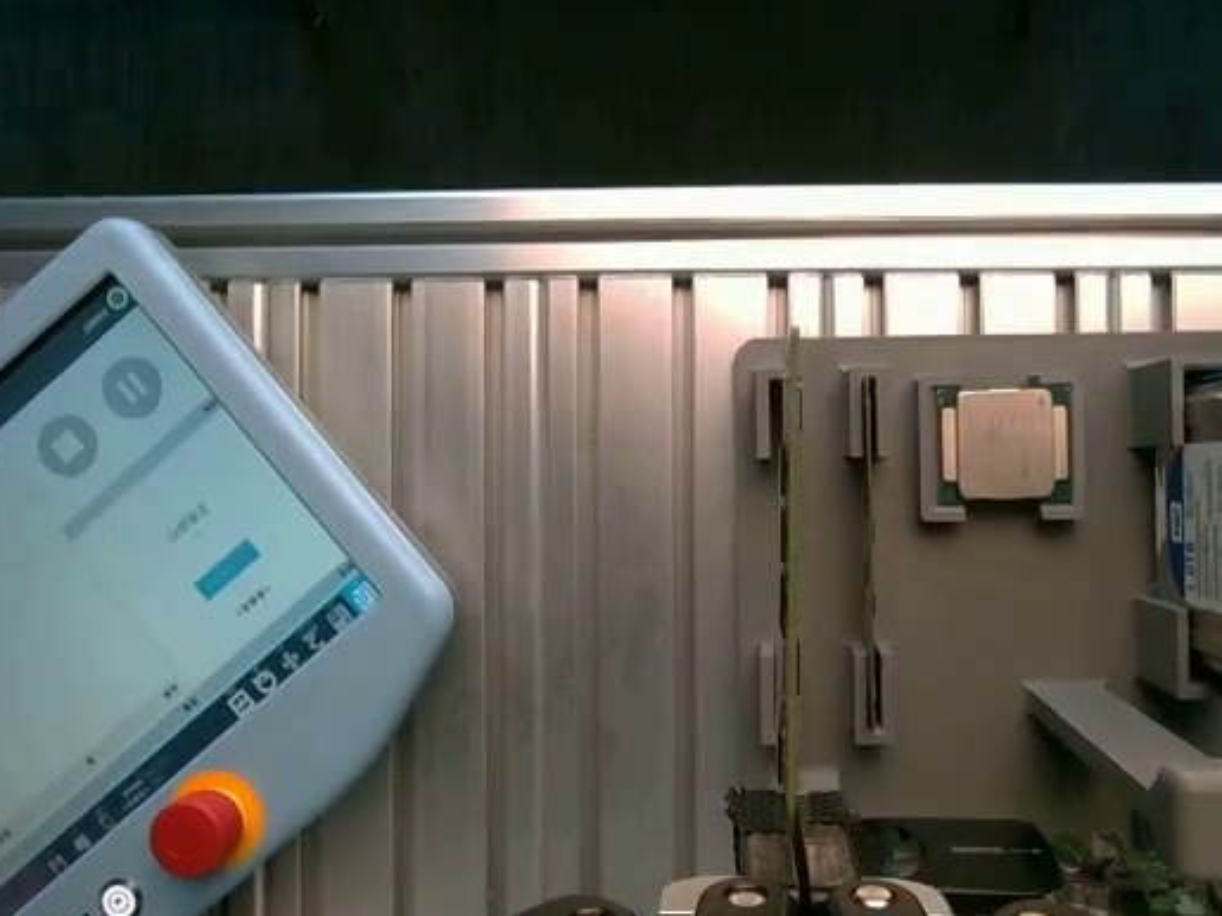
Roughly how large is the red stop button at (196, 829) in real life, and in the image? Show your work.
Real size ≈ 2.9 cm
Edge pixels: (180, 797), (216, 869)
Size in pixels = √((216 - 180)² + (869 - 797)²) = 80 px
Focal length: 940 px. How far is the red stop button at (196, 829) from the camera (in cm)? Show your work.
Depth = focal length · real size / size in pixels = 940 · 2.9 / 80 = 34.1 cm
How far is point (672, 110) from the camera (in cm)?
126.5
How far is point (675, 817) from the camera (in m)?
0.38
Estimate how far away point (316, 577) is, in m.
0.35
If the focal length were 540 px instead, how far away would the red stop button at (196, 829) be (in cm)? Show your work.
Depth = focal length · real size / size in pixels = 540 · 2.9 / 80 = 19.6 cm
